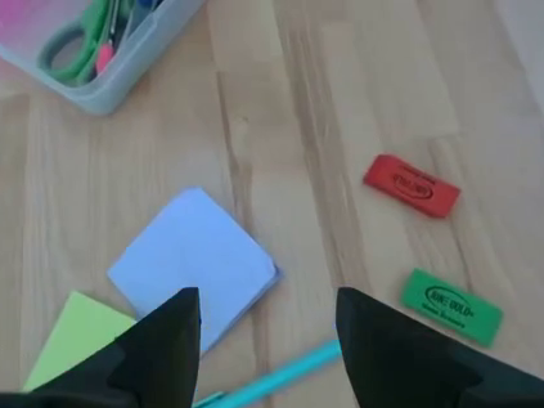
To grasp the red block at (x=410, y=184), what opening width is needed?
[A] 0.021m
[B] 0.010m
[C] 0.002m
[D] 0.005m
[A]
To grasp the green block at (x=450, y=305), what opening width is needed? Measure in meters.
0.021m.
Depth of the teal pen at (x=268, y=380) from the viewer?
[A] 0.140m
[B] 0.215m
[B]
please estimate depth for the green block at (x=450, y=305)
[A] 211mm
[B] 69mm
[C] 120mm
[A]
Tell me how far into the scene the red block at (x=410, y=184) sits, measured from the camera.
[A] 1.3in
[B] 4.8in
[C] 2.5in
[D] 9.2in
[D]
